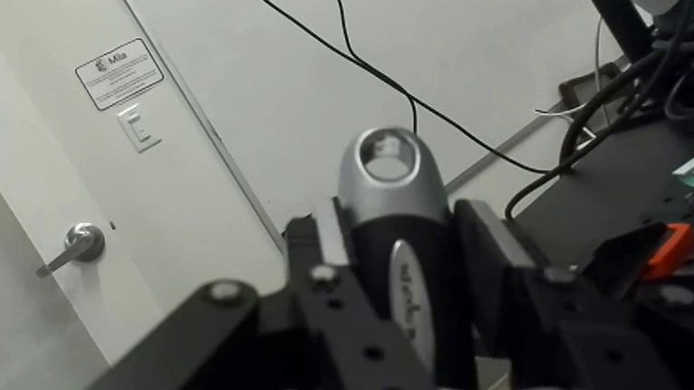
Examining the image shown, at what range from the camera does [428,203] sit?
0.529 ft

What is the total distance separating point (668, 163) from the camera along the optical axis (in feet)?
1.712

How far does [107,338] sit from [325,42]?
2.834 ft

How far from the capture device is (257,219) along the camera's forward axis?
1.664 metres

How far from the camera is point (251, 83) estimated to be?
1678 millimetres

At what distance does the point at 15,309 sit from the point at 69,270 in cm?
20.0

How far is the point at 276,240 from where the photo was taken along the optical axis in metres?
1.691

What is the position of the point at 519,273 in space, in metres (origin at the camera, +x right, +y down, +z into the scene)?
(0.034, 0.016, 0.138)

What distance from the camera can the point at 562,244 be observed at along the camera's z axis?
494 mm

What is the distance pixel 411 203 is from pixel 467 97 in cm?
181.9

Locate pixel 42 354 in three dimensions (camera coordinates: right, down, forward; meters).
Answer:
(-0.695, 0.365, 1.470)

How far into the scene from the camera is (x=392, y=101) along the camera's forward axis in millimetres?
1832

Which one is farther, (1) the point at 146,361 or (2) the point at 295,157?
(2) the point at 295,157

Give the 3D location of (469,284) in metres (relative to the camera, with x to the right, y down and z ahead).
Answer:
(0.029, 0.022, 0.167)

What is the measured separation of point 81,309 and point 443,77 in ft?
3.750

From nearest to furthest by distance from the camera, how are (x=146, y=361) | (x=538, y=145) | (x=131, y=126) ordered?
1. (x=146, y=361)
2. (x=131, y=126)
3. (x=538, y=145)

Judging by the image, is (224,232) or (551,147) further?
(551,147)

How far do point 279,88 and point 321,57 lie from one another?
0.484ft

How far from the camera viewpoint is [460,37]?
1.930 metres

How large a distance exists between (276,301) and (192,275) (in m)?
1.523

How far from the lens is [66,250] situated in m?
1.344

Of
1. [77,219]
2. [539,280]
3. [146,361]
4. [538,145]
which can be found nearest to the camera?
[146,361]

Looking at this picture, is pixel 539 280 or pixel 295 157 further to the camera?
pixel 295 157
